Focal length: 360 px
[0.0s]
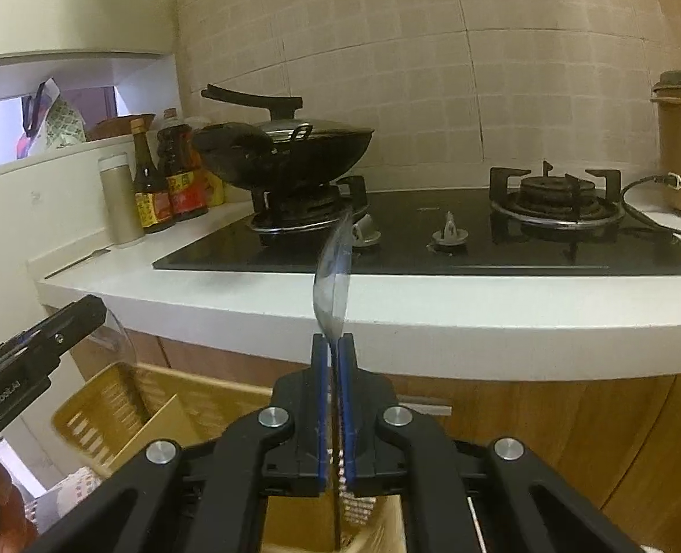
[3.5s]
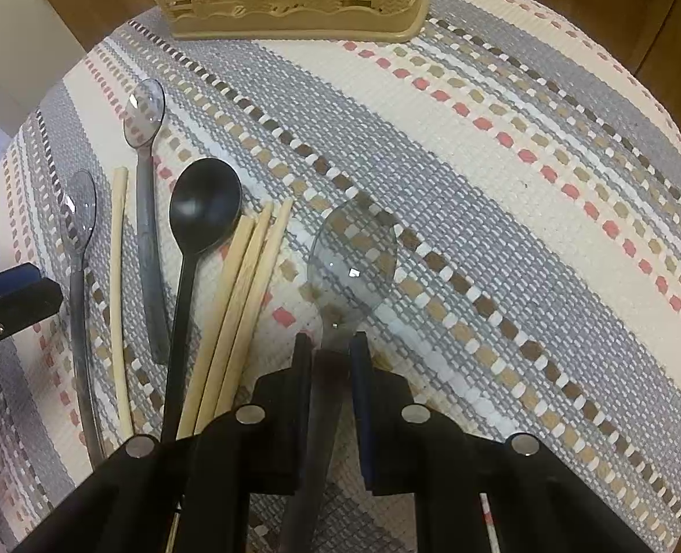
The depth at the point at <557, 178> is 5.4 inches.
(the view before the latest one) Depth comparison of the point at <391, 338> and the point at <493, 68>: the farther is the point at <493, 68>.
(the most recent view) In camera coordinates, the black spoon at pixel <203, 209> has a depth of 5.4 inches.
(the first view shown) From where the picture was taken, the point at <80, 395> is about 6.6 inches away.
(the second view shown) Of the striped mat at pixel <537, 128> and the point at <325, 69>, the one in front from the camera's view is the striped mat at pixel <537, 128>.
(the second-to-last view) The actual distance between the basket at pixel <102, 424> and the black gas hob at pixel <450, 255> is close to 13.5 inches.
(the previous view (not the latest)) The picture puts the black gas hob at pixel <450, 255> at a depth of 14.2 inches.
